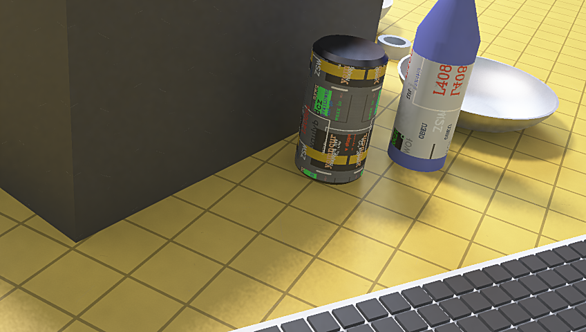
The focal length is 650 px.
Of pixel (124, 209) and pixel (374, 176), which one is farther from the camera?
pixel (374, 176)
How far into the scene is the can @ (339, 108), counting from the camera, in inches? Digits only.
21.7
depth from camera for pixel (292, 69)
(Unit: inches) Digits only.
24.3
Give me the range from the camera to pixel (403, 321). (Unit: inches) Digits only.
16.9
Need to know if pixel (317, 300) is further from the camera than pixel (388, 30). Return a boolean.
false
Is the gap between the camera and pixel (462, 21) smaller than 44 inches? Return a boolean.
true
